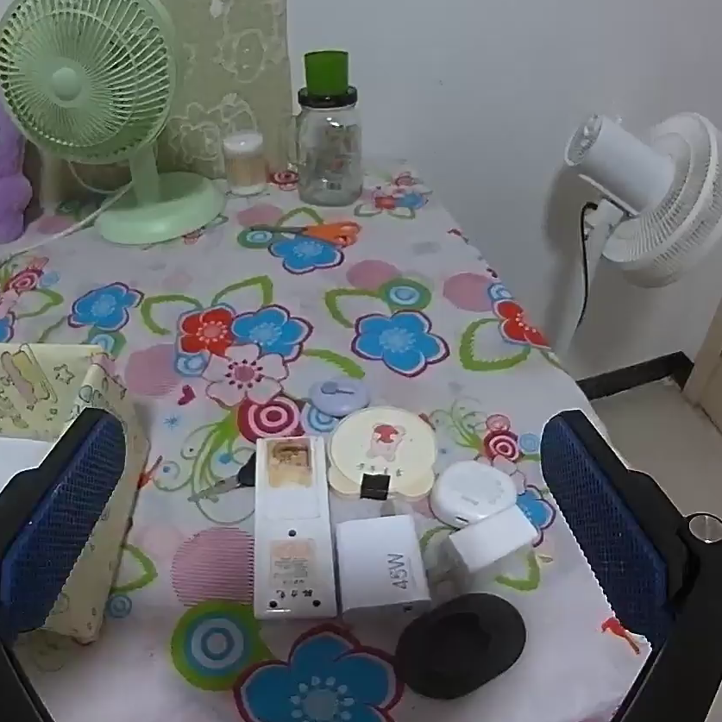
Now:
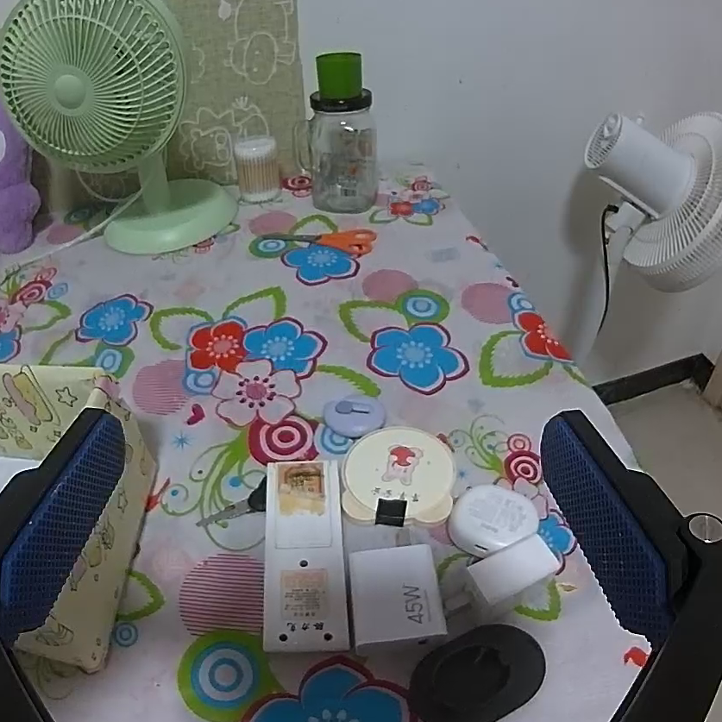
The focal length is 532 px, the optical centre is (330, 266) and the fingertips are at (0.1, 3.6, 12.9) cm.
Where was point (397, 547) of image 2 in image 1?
[381, 517]
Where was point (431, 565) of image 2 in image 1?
[414, 535]
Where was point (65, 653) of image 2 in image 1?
[61, 623]
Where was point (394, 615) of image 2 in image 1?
[379, 582]
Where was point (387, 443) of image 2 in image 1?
[371, 422]
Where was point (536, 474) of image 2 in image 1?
[515, 453]
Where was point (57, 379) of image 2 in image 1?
[55, 357]
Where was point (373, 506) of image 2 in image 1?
[358, 481]
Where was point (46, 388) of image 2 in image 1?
[44, 366]
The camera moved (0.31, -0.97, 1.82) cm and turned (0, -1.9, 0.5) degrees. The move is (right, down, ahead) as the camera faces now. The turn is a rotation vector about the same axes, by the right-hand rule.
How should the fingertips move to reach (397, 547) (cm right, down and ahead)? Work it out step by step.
Same point in image 1: (381, 517)
Lens distortion: too large to triangulate
Estimated depth ≈ 26.0 cm
Right of the camera ≈ 3.6 cm
Down from the camera ≈ 15.3 cm
Offset = (right, down, depth) - fingertips = (3.6, 15.3, 26.0) - (0.1, 3.6, 12.9) = (3.5, 11.7, 13.1) cm
Between the fingers? no
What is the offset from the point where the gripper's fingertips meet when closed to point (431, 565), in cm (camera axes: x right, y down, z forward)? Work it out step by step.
Same point in image 1: (414, 535)
Lens distortion: too large to triangulate
Estimated depth ≈ 25.0 cm
Right of the camera ≈ 5.4 cm
Down from the camera ≈ 16.1 cm
Offset = (right, down, depth) - fingertips = (5.4, 16.1, 25.0) - (0.1, 3.6, 12.9) = (5.3, 12.5, 12.1) cm
Between the fingers? no
